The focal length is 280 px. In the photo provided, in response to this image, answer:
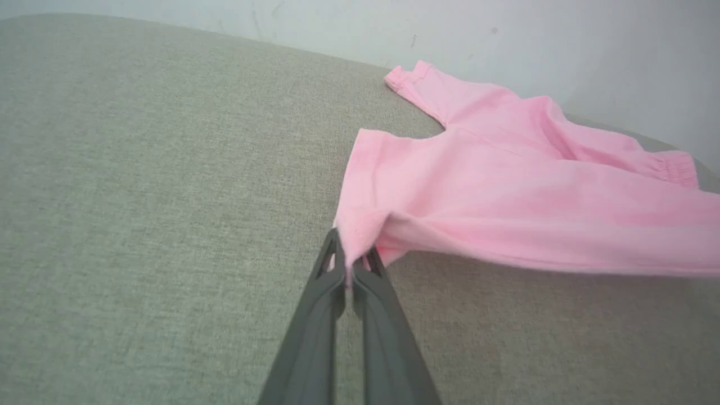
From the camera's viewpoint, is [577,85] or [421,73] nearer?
[421,73]

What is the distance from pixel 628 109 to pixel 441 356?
0.731 m

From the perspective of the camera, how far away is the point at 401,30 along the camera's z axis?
0.461 metres

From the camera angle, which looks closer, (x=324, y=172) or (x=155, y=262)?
(x=155, y=262)

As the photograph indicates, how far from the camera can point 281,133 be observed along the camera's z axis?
20.9cm

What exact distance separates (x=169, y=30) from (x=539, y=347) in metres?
0.445

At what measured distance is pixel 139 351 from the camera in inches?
4.47

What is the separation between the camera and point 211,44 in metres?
0.295

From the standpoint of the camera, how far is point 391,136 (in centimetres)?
20.7

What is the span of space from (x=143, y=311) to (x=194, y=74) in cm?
20.9

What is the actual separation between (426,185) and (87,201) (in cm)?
19.7

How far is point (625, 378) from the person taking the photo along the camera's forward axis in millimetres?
149

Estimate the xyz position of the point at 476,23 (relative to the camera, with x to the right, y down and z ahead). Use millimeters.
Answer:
(193, -281, 448)

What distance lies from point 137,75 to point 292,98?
132 mm

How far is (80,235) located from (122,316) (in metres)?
0.053

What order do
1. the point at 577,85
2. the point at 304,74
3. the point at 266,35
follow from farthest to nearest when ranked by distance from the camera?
the point at 577,85
the point at 266,35
the point at 304,74

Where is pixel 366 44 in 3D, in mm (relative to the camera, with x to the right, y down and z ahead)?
(13, -261, 480)

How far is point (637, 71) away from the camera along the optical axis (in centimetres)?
50.0

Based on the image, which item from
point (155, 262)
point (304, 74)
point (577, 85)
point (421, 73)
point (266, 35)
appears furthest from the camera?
point (577, 85)

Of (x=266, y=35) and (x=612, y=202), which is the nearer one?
(x=612, y=202)

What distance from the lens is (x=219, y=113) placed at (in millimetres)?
211

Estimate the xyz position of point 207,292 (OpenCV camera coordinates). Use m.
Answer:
(-0.073, 0.048, 0.132)

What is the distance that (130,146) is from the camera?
0.576 ft
